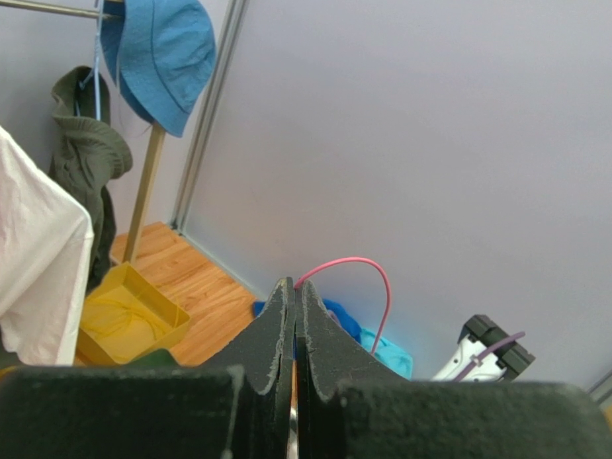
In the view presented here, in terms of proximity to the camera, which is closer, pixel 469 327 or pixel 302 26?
pixel 469 327

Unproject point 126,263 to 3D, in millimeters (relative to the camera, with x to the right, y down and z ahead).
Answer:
(-386, 73, 910)

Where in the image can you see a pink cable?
[386,281]

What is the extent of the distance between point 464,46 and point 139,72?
0.549m

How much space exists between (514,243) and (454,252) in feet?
0.365

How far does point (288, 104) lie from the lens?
3.153 feet

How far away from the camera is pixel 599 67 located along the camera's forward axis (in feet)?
2.203

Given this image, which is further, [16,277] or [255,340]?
[16,277]

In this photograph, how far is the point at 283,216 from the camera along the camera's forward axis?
3.436 feet

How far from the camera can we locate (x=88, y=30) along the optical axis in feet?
2.377

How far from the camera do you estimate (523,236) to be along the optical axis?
2.587 feet

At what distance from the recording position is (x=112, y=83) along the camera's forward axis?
0.777m

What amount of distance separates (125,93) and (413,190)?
555mm

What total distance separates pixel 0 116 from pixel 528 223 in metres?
0.916

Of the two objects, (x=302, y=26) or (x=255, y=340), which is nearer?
(x=255, y=340)

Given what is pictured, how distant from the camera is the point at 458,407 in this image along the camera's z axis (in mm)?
31

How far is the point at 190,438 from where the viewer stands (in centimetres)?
2.9

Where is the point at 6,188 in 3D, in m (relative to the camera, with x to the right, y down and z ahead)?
(-0.315, -0.043, 0.442)
